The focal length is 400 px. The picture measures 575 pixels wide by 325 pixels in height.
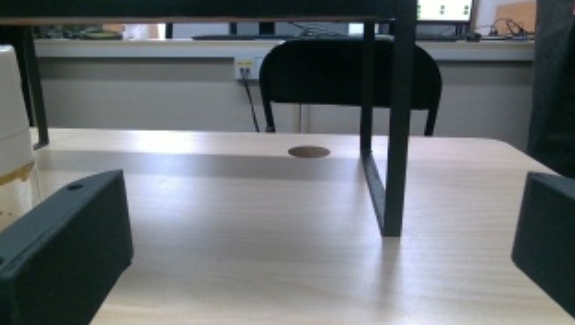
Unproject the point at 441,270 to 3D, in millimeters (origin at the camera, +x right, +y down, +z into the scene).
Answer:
(102, 71, 265)

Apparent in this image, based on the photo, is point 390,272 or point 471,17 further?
point 471,17

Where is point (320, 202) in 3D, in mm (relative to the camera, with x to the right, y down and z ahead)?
(30, 37, 367)

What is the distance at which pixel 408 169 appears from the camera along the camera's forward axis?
0.46m

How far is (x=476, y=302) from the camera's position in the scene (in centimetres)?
23.5

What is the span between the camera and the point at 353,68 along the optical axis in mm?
956

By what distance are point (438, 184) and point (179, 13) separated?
295mm

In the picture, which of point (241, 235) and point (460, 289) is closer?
point (460, 289)

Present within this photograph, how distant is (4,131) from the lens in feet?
0.53

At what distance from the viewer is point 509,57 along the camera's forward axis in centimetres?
141.7

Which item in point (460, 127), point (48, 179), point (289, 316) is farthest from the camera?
point (460, 127)

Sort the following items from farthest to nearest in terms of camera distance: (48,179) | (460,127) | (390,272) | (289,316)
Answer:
(460,127) → (48,179) → (390,272) → (289,316)

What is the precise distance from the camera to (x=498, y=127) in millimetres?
1516

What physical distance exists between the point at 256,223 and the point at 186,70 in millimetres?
1384

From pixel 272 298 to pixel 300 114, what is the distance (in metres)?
1.38

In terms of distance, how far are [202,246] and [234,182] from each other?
129 mm

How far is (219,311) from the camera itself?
0.742 feet

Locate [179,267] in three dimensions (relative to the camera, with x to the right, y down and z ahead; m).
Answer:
(-0.073, 0.070, 0.268)

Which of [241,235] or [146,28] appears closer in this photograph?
[241,235]

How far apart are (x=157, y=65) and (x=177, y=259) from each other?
1.46 metres

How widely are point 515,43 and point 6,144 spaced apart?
5.261 feet

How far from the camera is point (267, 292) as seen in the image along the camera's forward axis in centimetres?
24.3

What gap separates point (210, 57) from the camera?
1574 mm
